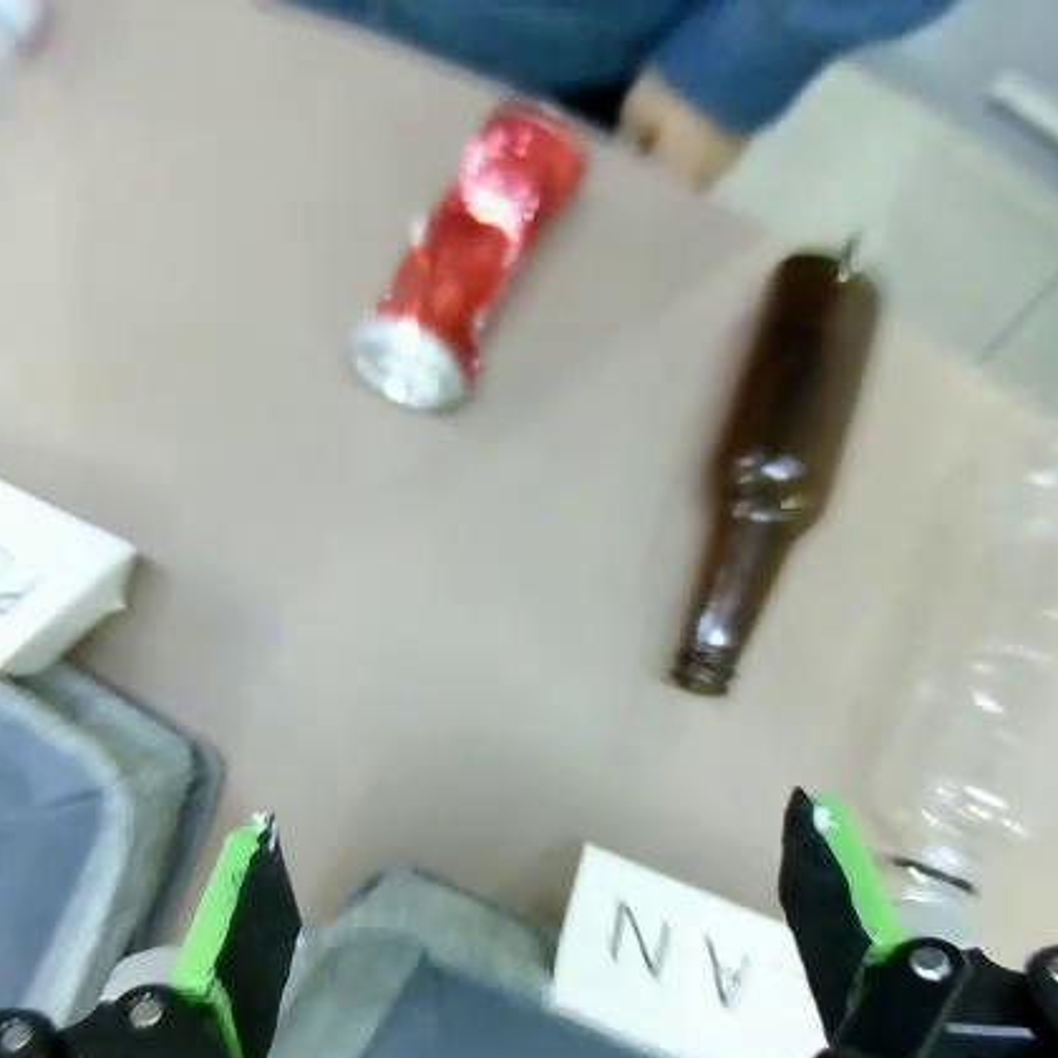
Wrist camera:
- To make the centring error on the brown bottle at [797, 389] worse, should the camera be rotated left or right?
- left
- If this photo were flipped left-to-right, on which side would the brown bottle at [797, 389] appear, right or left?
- left
